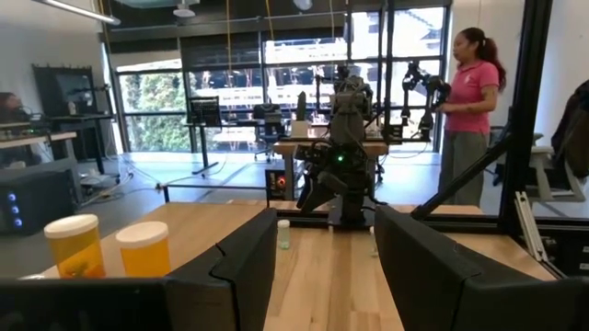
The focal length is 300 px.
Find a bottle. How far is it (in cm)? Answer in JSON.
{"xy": [285, 244], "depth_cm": 67.2}
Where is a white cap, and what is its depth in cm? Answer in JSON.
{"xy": [76, 224], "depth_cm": 30.7}
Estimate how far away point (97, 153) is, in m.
3.815
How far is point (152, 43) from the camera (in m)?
4.190
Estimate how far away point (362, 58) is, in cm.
377.0
